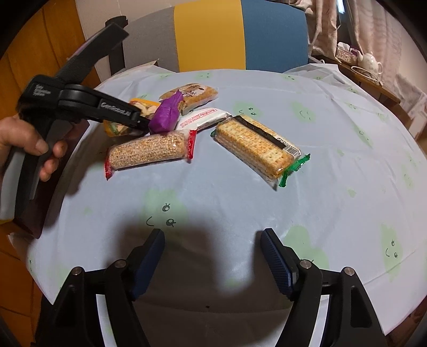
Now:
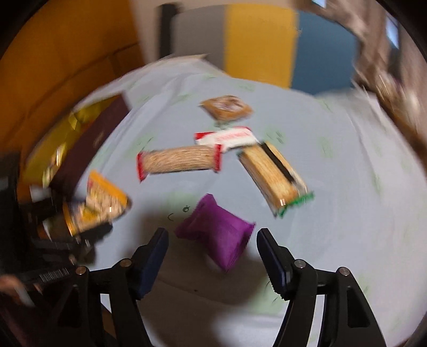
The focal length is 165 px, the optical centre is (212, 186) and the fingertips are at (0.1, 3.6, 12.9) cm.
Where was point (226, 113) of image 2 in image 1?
[188, 99]
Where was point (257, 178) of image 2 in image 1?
[241, 152]
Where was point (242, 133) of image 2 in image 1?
[210, 111]
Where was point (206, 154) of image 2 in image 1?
[175, 140]
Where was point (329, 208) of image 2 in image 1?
[329, 166]
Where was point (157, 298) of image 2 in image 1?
[163, 324]
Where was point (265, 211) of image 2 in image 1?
[261, 186]
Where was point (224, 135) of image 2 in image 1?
[190, 118]
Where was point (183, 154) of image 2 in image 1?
[149, 143]
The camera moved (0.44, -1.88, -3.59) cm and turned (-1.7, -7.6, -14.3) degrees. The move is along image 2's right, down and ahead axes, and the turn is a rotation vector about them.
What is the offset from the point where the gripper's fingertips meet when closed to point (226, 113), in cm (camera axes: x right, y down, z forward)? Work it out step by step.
Same point in image 1: (188, 99)
Lens distortion: too large to triangulate
Estimated depth ≈ 25.1 cm
Right of the camera ≈ 2.4 cm
Down from the camera ≈ -11.9 cm
Offset = (right, down, depth) - fingertips = (2.4, -11.9, 25.1) - (0.1, 3.6, 12.9) = (2.3, -15.5, 12.2) cm
Between the fingers? no
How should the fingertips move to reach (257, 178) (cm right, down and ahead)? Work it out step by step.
Same point in image 1: (241, 152)
Lens distortion: small
Without the rotation = (241, 152) rotated by (1.7, 7.6, 14.3) degrees = (273, 157)
Shift in y = 157 - 178 = -21 px
Pixels from centre = 157 - 186 = -29 px
Depth = (focal length * move down - pixels from centre * move ahead) / shift = (165 * (-1.88) - (-29) * (-3.59)) / (-21) = (-310.2 - 104.11) / (-21) = -414.31 / (-21) = 19.7 cm
Right of the camera ≈ 5.6 cm
Down from the camera ≈ -1.0 cm
Offset = (right, down, depth) - fingertips = (5.6, -1.0, 19.7) - (0.1, 3.6, 12.9) = (5.5, -4.6, 6.8) cm
Between the fingers? no
